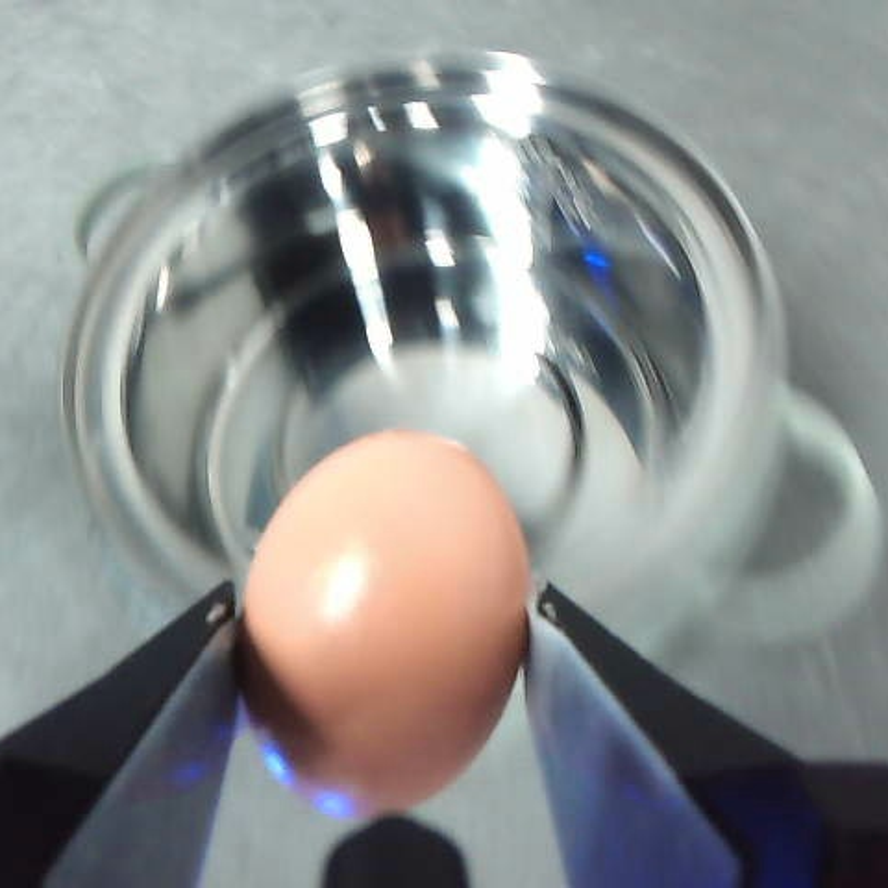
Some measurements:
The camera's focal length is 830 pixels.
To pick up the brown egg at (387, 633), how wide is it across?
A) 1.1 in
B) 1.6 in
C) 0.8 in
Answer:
B)
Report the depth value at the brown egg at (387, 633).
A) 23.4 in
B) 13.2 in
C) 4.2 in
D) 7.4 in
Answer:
C)
